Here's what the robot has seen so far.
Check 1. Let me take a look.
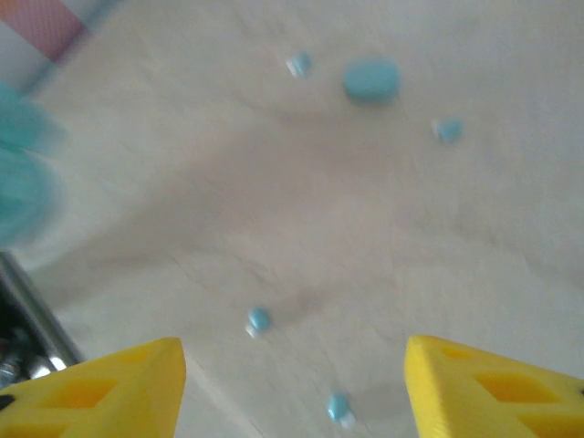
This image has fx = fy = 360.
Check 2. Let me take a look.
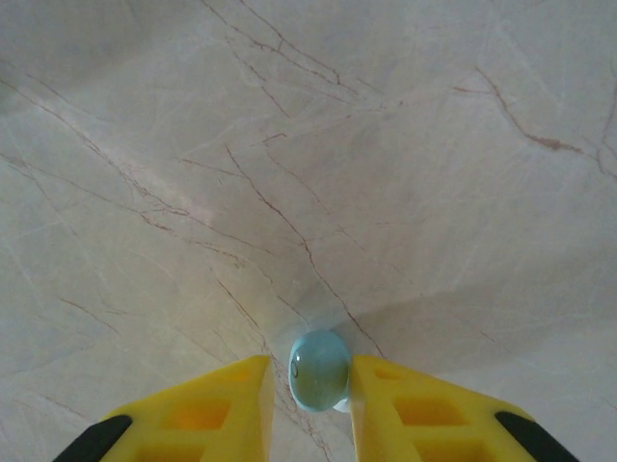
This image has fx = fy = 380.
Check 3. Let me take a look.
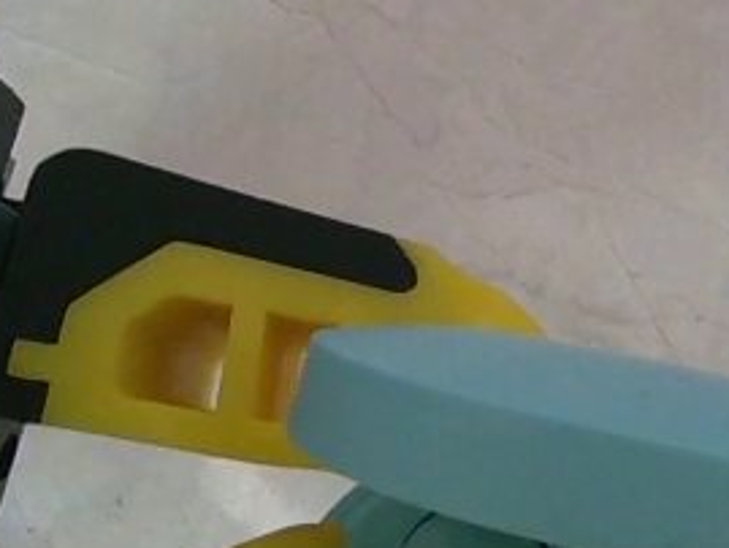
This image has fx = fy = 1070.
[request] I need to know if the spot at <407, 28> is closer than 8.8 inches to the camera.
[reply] no
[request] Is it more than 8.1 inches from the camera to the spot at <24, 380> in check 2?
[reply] no
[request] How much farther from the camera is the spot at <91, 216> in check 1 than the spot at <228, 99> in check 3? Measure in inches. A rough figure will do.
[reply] 3 inches
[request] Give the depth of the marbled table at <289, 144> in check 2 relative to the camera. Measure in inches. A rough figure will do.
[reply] approximately 3 inches
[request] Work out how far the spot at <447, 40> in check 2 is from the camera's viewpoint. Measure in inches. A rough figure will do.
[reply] approximately 3 inches
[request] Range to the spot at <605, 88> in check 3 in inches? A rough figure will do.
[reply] approximately 13 inches
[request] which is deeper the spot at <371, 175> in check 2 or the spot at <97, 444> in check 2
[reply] the spot at <371, 175> in check 2
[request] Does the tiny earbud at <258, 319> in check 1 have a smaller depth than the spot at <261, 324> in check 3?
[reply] no
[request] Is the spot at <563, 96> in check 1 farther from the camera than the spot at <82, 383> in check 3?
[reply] yes
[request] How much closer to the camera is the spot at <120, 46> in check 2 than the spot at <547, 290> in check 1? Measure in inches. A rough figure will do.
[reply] 9 inches
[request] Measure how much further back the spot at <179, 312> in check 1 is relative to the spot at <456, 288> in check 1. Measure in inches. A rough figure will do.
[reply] approximately 3 inches
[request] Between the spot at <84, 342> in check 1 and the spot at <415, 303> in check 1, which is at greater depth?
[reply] the spot at <84, 342> in check 1
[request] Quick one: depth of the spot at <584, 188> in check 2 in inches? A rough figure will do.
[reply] approximately 3 inches
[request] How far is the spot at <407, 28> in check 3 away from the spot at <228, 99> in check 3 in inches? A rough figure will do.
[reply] approximately 3 inches
